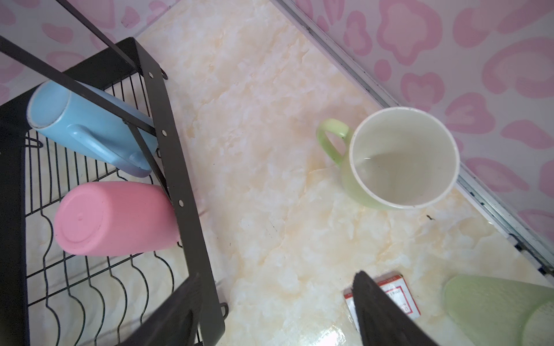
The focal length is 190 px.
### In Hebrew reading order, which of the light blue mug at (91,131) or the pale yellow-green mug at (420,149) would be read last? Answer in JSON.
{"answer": "the light blue mug"}

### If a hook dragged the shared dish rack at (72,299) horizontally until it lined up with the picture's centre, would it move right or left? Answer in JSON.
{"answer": "right"}

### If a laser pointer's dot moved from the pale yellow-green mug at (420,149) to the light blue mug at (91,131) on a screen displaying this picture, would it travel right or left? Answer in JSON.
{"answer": "left"}

